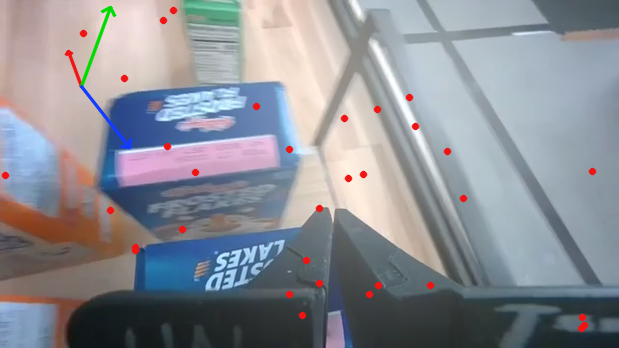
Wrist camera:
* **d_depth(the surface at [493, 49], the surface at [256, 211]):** 1.64 m
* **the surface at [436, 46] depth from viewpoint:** 1.73 m
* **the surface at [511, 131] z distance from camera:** 1.56 m
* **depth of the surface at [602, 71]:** 1.89 m
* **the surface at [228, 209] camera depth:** 0.15 m
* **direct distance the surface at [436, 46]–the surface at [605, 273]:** 1.32 m
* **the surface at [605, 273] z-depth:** 1.30 m
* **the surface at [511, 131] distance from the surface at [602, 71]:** 0.94 m
